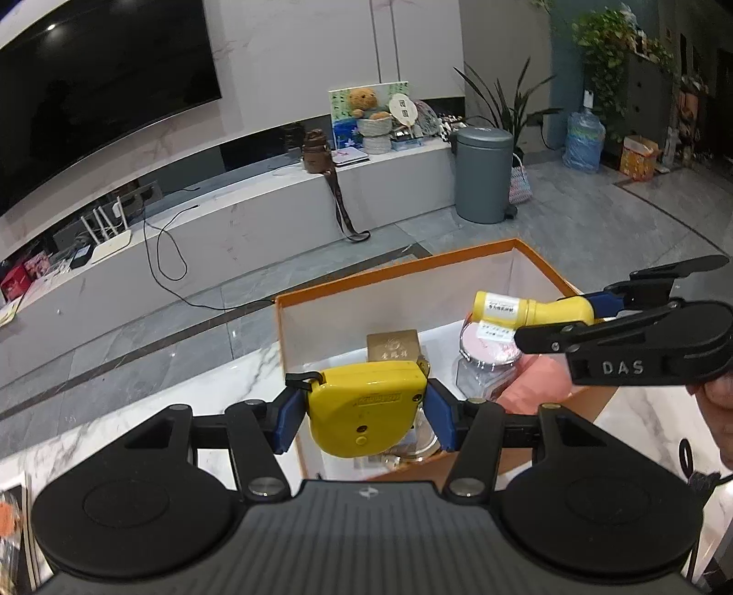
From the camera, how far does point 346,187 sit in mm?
1296

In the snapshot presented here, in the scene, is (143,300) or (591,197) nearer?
(143,300)

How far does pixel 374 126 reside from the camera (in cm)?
127.8

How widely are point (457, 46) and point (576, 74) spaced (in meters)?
1.107

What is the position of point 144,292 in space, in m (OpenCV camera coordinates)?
(-0.881, -0.054, 1.142)

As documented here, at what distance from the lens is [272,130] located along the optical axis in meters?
1.332

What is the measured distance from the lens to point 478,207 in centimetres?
139.4

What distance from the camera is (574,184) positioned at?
173.1 centimetres

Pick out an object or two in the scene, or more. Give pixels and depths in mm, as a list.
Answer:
- orange box (389,276): 367 mm
- gold case (394,346): 361 mm
- pink lid (488,348): 332 mm
- yellow tape measure (362,407): 135 mm

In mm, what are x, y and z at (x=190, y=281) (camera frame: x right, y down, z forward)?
(-700, -97, 1218)

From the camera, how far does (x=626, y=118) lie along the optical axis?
5.498 feet

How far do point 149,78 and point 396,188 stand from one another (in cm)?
111.0

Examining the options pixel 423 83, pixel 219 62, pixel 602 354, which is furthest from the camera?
pixel 423 83

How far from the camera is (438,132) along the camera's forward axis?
4.850ft

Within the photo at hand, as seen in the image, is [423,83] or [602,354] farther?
[423,83]

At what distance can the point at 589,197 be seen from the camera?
1598mm

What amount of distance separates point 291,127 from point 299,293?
131.1 cm

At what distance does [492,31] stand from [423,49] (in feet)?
1.569
